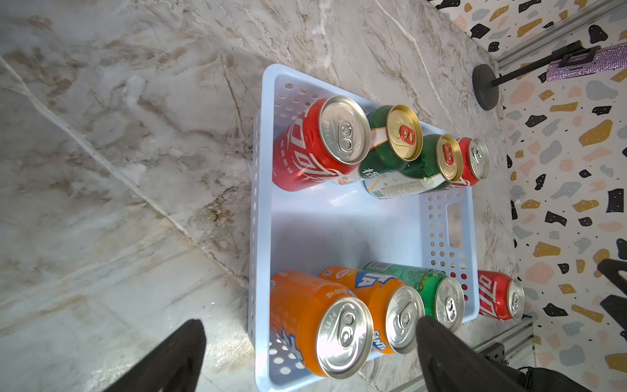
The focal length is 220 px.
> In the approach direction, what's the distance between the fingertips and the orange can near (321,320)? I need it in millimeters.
40
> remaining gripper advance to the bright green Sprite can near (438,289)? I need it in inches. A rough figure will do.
4
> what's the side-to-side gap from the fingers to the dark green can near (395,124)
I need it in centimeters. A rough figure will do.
right 8
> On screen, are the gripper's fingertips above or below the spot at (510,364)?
above
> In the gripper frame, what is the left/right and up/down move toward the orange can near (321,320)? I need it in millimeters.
right 8, down 48
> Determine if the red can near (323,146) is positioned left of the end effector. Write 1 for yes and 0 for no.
0
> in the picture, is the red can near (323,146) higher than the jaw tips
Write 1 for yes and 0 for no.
1
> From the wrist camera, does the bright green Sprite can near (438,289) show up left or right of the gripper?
right
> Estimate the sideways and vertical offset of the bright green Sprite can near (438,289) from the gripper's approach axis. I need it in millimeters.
right 132, down 86
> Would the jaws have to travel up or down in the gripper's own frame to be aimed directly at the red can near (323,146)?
up
